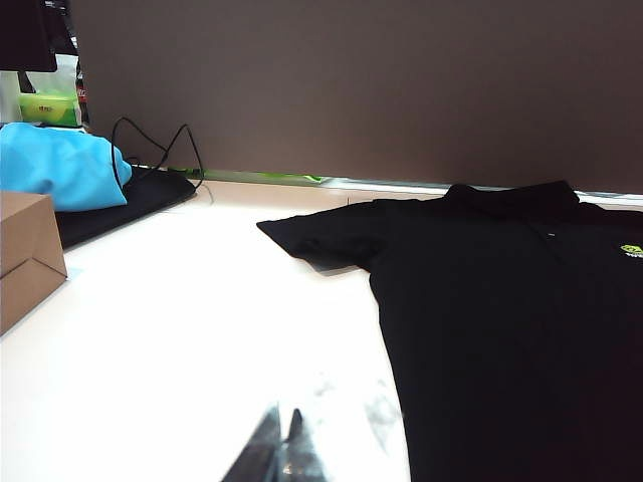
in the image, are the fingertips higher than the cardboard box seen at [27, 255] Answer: nope
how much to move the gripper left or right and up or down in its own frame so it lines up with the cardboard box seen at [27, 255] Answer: left 10.1 inches, then down 4.9 inches
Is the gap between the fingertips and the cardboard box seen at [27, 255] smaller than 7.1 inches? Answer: nope
